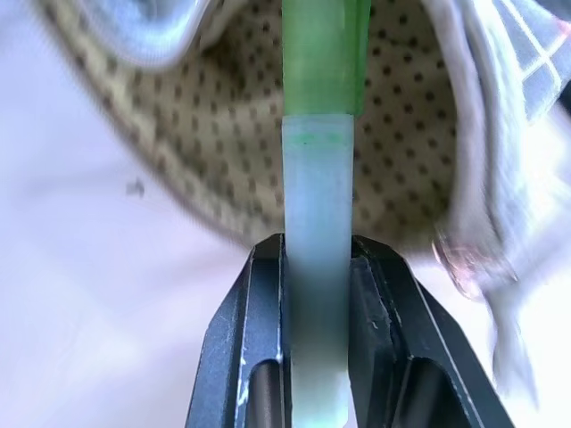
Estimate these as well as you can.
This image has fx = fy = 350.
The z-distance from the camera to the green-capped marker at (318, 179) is 7 centimeters.
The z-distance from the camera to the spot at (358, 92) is 8 centimeters.
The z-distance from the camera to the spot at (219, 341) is 6 centimeters.
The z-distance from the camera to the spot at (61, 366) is 14 centimeters.
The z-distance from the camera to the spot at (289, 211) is 8 centimeters.
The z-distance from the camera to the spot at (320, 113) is 7 centimeters.
